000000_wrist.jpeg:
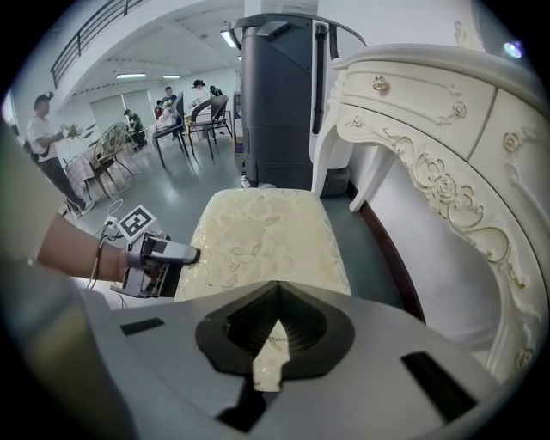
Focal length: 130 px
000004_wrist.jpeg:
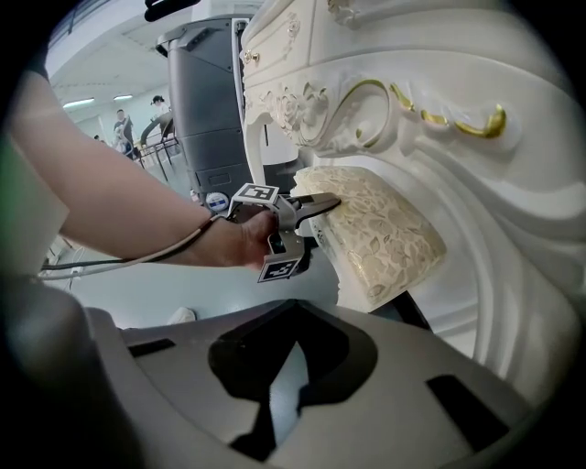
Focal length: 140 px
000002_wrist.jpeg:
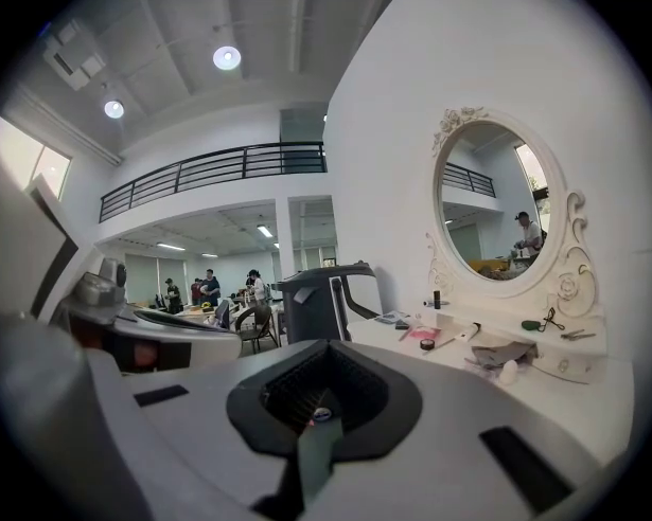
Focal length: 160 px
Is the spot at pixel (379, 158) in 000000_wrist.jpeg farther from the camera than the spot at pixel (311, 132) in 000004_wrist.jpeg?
yes
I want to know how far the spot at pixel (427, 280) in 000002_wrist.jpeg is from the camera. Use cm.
72.3 centimetres
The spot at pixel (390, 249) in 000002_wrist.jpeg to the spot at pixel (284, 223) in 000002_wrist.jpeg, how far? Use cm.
201.1 centimetres
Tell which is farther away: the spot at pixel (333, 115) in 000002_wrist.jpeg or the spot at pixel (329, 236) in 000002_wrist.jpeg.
the spot at pixel (329, 236) in 000002_wrist.jpeg
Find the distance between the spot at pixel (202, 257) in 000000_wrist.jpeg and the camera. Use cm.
17.9 centimetres
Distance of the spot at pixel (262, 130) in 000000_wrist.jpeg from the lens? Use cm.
56.8 centimetres
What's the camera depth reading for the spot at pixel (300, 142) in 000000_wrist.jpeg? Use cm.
61.3 centimetres
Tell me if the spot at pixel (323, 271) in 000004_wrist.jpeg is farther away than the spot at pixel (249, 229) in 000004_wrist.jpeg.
yes
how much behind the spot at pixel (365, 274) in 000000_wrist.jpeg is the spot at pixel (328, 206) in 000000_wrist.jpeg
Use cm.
28.7 centimetres
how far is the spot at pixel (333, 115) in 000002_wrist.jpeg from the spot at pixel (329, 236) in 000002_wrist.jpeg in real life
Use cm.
315.1 centimetres
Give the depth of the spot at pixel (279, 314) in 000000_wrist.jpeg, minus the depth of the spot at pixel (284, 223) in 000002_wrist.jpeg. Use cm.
-252.8 centimetres
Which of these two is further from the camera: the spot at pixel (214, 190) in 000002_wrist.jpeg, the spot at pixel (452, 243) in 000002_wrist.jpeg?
the spot at pixel (214, 190) in 000002_wrist.jpeg
